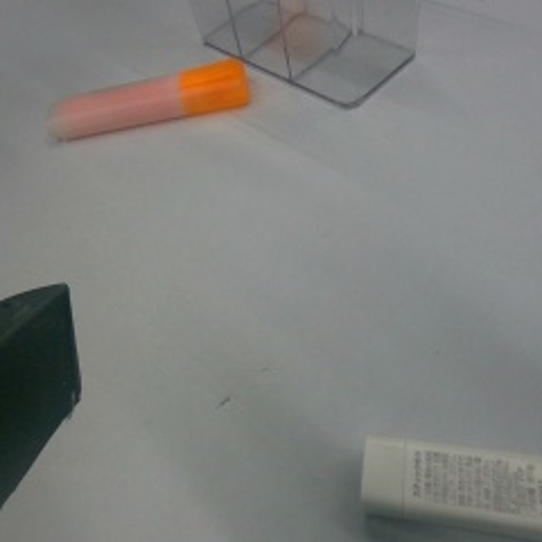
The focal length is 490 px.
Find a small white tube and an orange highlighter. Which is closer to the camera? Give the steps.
Small white tube: at (531, 497), depth ~ 12.4 cm
Orange highlighter: at (206, 89), depth ~ 26.3 cm
Compare the depths: 12.4 < 26.3
Answer: small white tube
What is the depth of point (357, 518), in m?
0.148
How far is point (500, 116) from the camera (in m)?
0.231
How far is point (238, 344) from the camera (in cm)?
18.9
